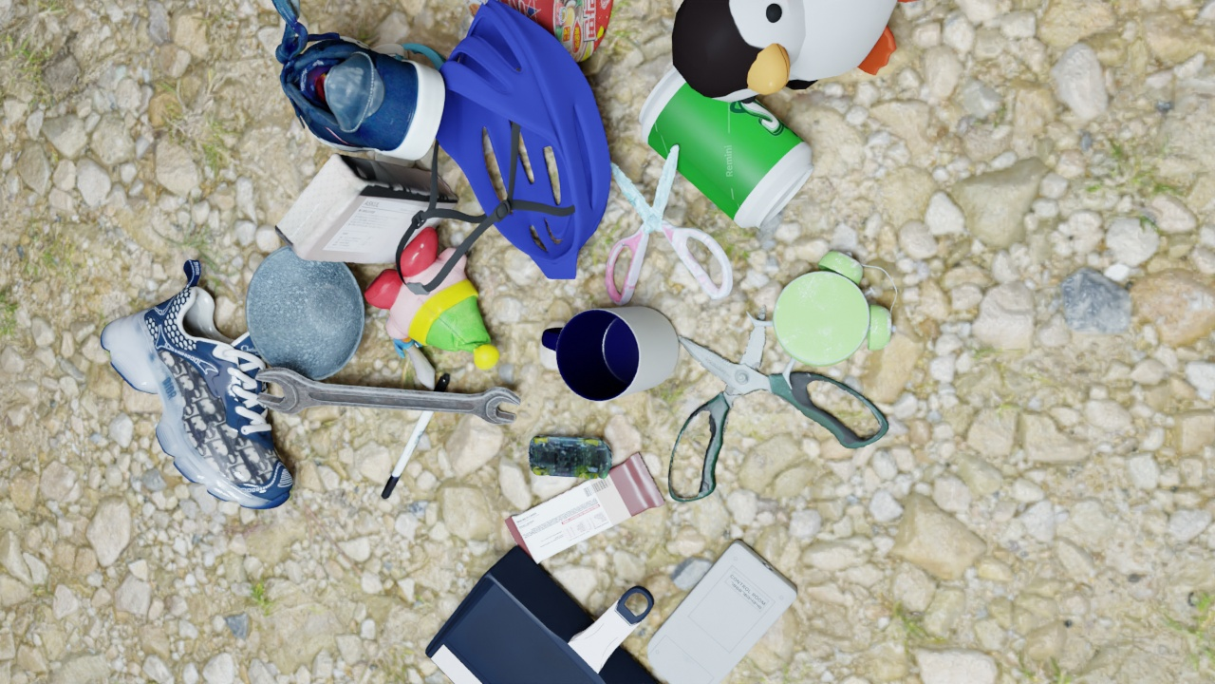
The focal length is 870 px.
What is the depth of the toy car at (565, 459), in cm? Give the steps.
Opposite edges: (528, 454), (612, 459)
Actual size ≈ 8.0 cm
Apparent size = sqrt((612 - 528)^2 + (459 - 454)^2) = 84 px
Distance from the camera = focal length * actual size / apparent size = 870 * 8.0 / 84 = 82.9 cm
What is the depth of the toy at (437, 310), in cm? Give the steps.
Opposite edges: (387, 268), (488, 369)
Actual size ≈ 13.7 cm
Apparent size = sqrt((488 - 387)^2 + (369 - 268)^2) = 143 px
Distance from the camera = focal length * actual size / apparent size = 870 * 13.7 / 143 = 83.3 cm
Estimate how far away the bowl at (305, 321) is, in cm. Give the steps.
Opposite edges: (309, 260), (309, 379)
Actual size ≈ 12.1 cm
Apparent size = 379 - 260 = 119 px
Distance from the camera = focal length * actual size / apparent size = 870 * 12.1 / 119 = 88.5 cm
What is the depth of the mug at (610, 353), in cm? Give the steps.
Opposite edges: (541, 343), (679, 343)
Actual size ≈ 12.3 cm
Apparent size = 679 - 541 = 138 px
Distance from the camera = focal length * actual size / apparent size = 870 * 12.3 / 138 = 77.5 cm
